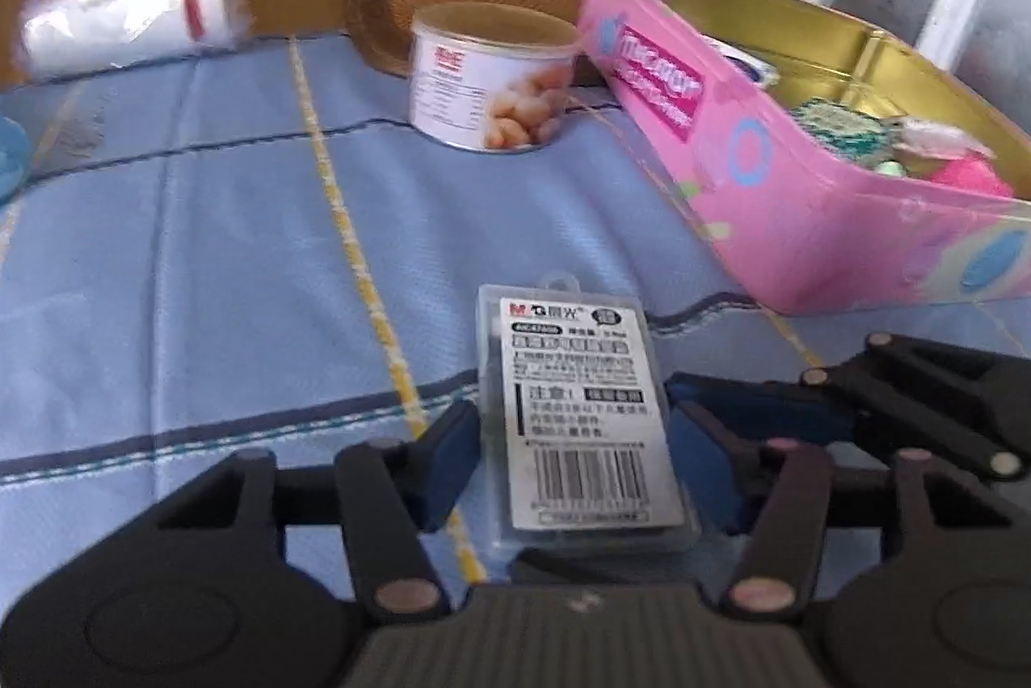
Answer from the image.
Input: How wide is the small food can where the fingers would close on it? Tell me briefly.
Output: The small food can: about 8.1 cm.
Input: For this image, determine the depth of the pink tin box. Tell me briefly.
Output: 20.7 cm, roughly.
Input: Which one is less deep in the scene, the blue tablecloth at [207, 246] or the small food can? Tell me briefly.
Output: That would be the blue tablecloth.
Input: Guess how far the barcode label is from the lens. Tell me briefly.
Output: 16.7 cm.
